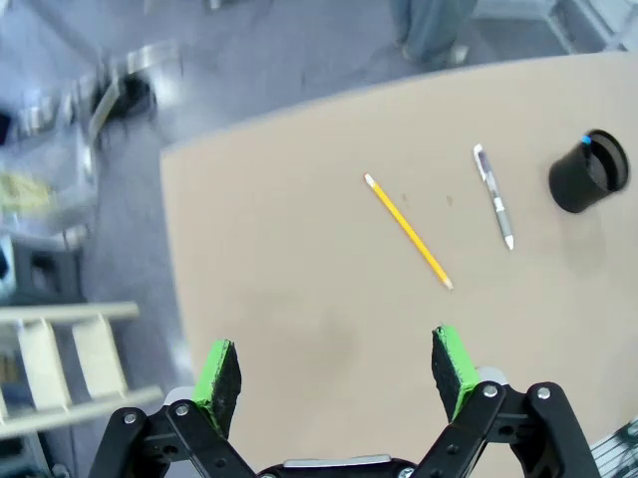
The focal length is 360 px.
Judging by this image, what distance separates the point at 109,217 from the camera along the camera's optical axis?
149.8cm

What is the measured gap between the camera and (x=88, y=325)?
1229 mm

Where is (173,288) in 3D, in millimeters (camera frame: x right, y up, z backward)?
(-590, -183, -1389)

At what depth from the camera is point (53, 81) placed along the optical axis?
1635mm

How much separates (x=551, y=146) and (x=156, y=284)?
4.722 feet

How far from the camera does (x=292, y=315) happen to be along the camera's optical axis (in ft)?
1.431

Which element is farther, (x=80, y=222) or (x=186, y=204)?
(x=80, y=222)

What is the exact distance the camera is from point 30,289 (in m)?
1.126

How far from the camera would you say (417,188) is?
0.444 meters

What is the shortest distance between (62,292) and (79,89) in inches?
48.37

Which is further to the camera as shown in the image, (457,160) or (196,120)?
(196,120)

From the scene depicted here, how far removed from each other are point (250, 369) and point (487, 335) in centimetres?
29.9

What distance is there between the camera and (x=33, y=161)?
1488 millimetres

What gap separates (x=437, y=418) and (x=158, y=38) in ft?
7.062

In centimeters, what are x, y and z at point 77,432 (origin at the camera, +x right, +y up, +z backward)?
(-123.7, -97.2, -137.6)

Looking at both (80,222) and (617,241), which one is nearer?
(617,241)

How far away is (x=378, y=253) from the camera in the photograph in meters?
0.436

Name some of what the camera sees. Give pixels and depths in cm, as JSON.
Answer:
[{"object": "pencil", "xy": [410, 231], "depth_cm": 43.2}, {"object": "holder", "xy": [587, 170], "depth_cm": 32.6}, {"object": "silver pen", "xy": [493, 196], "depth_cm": 42.5}]
